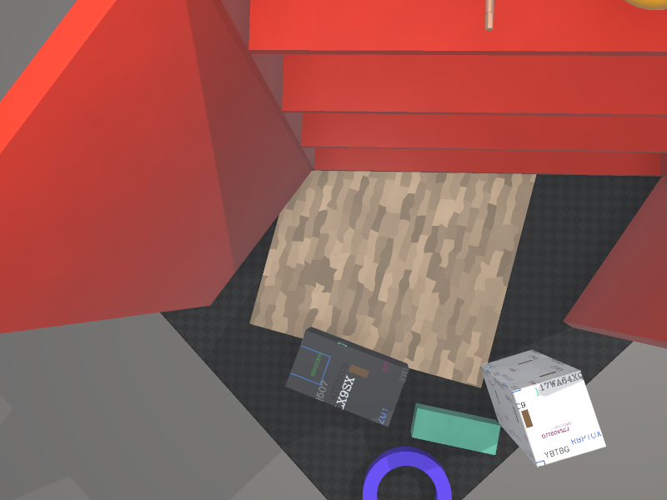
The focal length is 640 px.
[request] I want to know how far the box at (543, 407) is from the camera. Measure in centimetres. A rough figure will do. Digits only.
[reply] 63
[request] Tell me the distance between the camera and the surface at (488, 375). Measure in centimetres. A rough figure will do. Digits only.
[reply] 78
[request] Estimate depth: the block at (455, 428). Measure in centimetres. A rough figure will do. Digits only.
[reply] 80
